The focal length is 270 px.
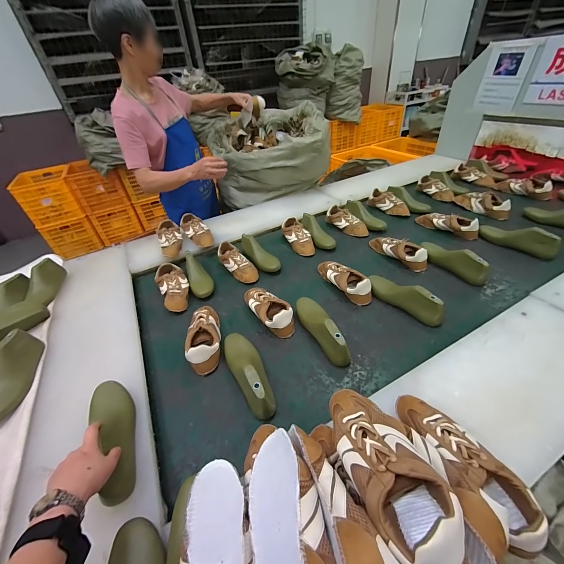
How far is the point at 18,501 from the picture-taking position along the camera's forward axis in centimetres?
46.7

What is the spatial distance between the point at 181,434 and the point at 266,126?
64.57 inches

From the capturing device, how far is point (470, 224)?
3.388 feet

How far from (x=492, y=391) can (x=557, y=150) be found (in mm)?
1472

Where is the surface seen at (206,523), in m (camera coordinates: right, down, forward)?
(-0.103, 0.329, 0.361)

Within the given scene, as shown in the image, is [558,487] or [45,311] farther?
[45,311]

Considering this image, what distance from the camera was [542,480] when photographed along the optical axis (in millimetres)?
447

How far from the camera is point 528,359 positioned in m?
0.591

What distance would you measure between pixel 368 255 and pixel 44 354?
1075mm

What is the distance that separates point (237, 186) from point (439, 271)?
107.4 cm

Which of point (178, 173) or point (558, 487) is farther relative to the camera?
point (178, 173)

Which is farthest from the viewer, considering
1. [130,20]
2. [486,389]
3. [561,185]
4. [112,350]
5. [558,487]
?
[561,185]

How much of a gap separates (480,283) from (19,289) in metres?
1.489

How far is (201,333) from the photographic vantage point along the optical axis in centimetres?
72.9

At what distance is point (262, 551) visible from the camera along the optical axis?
307 millimetres

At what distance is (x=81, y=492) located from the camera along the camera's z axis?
1.198 ft

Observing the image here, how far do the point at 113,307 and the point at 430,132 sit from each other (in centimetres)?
251.5

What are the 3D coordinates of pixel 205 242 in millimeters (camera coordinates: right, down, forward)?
(-323, -167, 1124)

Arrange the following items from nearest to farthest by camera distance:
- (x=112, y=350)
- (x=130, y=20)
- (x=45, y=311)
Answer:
1. (x=112, y=350)
2. (x=45, y=311)
3. (x=130, y=20)

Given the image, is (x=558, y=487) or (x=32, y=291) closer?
(x=558, y=487)

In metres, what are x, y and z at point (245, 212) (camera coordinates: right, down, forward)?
(-0.189, -0.360, 1.368)

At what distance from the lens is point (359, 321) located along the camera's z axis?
777 mm

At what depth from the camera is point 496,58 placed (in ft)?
4.542
